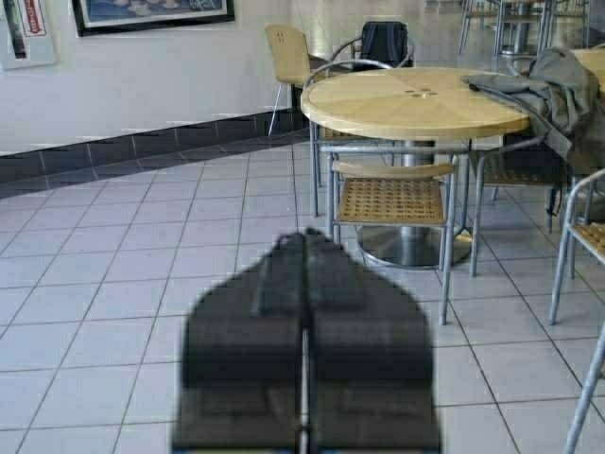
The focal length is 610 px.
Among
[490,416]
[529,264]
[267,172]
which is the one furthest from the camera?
[267,172]

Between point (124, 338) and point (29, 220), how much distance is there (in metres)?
1.187

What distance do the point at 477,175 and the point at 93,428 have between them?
1457 mm

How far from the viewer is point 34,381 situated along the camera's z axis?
186.2cm

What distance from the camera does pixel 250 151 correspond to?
3604 millimetres

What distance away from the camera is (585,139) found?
203.3 centimetres

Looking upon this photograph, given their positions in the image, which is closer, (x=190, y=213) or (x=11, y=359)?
(x=11, y=359)

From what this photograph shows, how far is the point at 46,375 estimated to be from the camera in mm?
1884

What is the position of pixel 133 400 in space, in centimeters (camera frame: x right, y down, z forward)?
(-57.5, 55.1, 177.1)

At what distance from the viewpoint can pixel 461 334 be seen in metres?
1.988

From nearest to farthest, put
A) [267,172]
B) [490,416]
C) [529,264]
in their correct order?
[490,416]
[529,264]
[267,172]

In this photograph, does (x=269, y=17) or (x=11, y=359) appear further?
(x=269, y=17)

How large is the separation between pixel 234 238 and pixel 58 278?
72.3cm

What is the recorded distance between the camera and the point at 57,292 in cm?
231.3

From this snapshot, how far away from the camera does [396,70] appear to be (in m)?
2.641

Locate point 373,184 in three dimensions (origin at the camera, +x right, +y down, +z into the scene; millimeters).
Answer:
(155, -99, 2175)

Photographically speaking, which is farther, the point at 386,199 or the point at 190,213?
the point at 190,213

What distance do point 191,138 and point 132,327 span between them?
1776 millimetres

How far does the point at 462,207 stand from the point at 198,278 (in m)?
1.150

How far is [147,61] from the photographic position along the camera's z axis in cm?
339.2

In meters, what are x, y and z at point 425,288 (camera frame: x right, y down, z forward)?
(0.349, 0.281, 2.232)

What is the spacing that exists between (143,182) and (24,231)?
663 mm

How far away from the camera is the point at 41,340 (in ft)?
6.734
